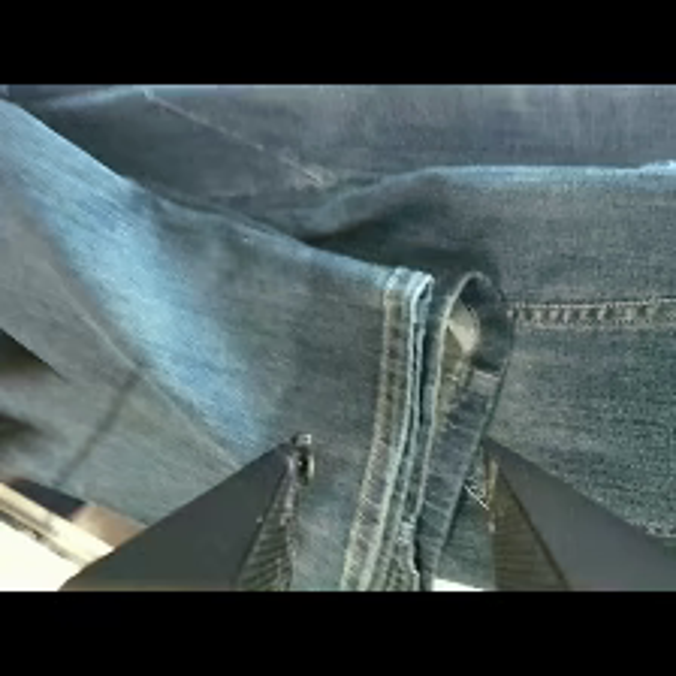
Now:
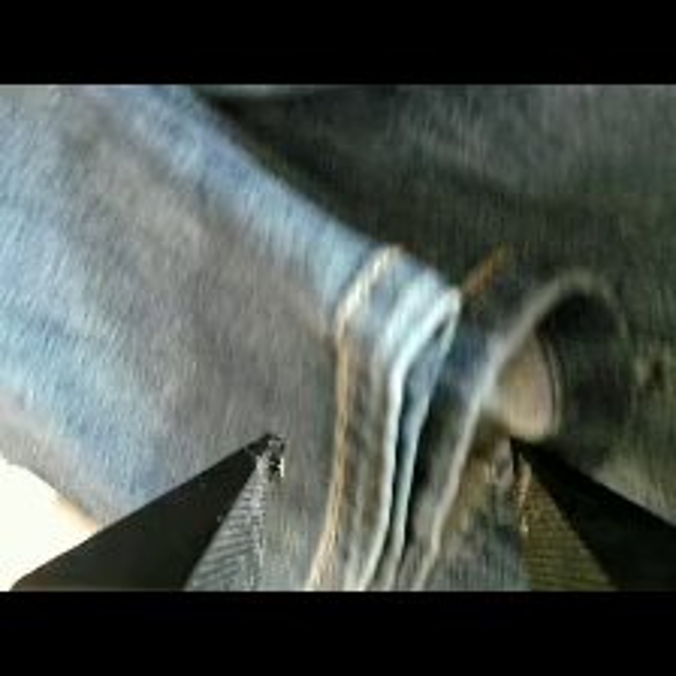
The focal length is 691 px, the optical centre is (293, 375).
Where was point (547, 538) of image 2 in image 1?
on the gripper
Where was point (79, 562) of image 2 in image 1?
on the gripper
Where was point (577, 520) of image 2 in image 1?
on the gripper
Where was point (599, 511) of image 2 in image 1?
on the gripper
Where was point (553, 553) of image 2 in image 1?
on the gripper
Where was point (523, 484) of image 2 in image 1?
on the gripper
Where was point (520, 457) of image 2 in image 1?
on the gripper
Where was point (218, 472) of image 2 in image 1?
on the gripper
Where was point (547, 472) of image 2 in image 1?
on the gripper
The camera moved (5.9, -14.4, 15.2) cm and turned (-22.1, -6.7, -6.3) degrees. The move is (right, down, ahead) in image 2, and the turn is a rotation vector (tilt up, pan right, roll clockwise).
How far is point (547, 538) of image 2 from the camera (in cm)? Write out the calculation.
Same point in image 1: it moves with the camera, so can't triangulate
Estimated depth ~ 13.7 cm
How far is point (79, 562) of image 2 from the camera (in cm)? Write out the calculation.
Same point in image 1: it moves with the camera, so can't triangulate
Estimated depth ~ 10.5 cm
